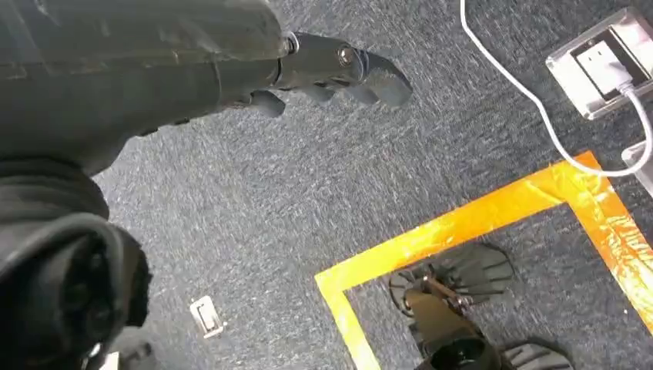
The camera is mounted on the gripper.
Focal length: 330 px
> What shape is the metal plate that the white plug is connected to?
Rectangular.
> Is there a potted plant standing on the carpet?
No, there isn't.
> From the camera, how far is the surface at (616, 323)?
51.1 cm, roughly.
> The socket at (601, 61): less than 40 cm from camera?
No.
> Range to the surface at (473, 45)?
I'd estimate 58.4 cm.
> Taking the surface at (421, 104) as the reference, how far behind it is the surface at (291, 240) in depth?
Something like 19.4 cm.
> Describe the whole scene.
The camera looks down at a dark grey carpet, with a black robotic hand and arm reaching in from the left. Shiny orange-yellow tape marks out an angular border on the floor, with dark robot foot-like parts near it at the bottom. At the upper right, a white cable is plugged into a metal floor outlet.
